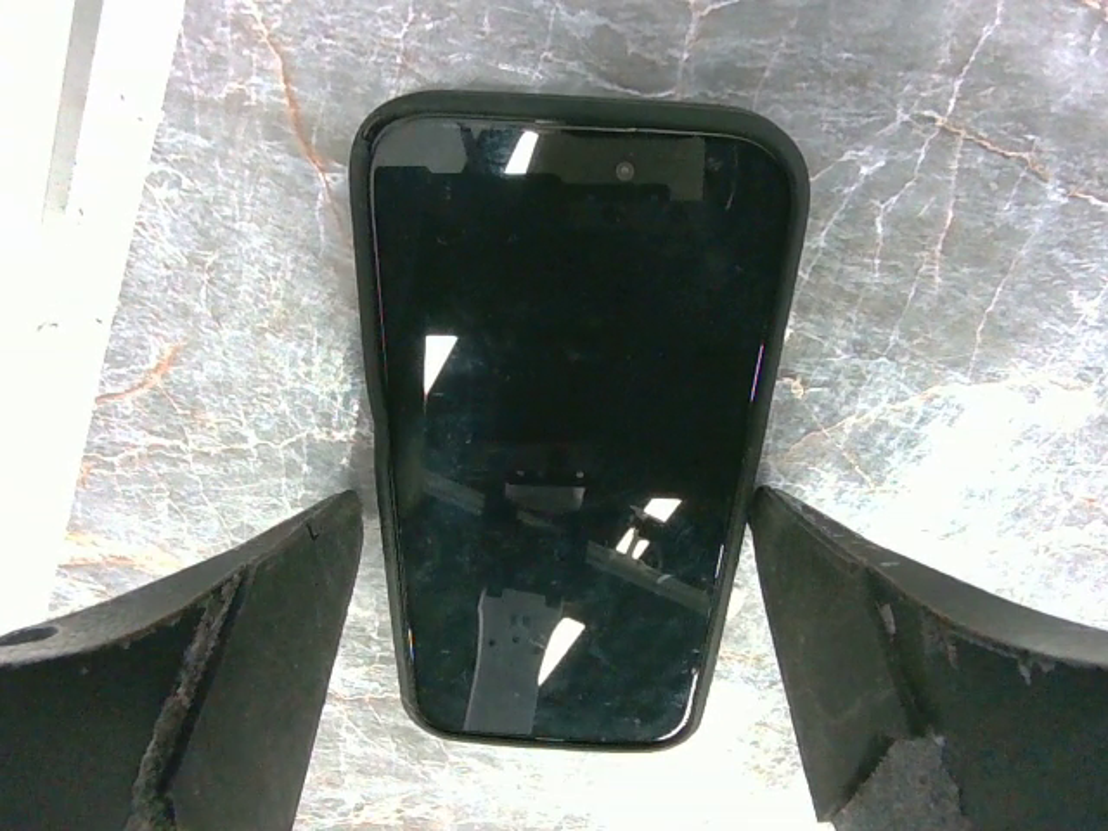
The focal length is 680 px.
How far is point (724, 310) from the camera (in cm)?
12.5
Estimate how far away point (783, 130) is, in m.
0.116
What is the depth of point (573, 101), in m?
0.111
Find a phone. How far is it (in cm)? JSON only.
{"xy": [579, 260], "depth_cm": 12.0}
